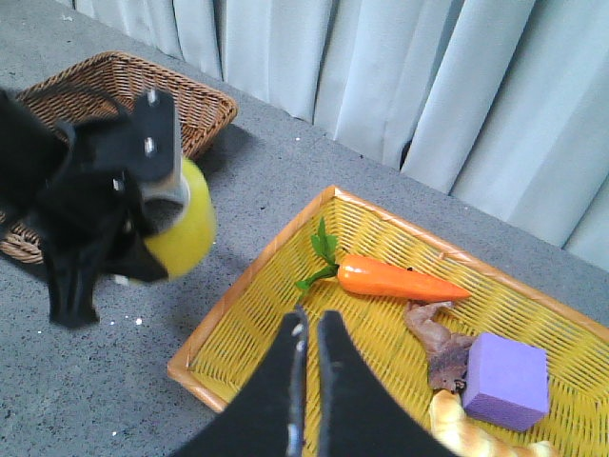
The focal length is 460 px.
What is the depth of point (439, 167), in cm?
64.7
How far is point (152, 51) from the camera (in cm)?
82.3
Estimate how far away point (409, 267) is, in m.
0.525
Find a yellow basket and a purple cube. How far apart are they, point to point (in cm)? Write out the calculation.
Yellow basket: pixel (226, 347), depth ≈ 42.9 cm
Purple cube: pixel (506, 392), depth ≈ 40.5 cm
Difference across the image ≈ 24.8 cm
Depth difference = 42.9 - 40.5 = 2.4 cm
Distance = √(difference across the image² + depth difference²) = √(24.8² + 2.4²) = 24.9 cm
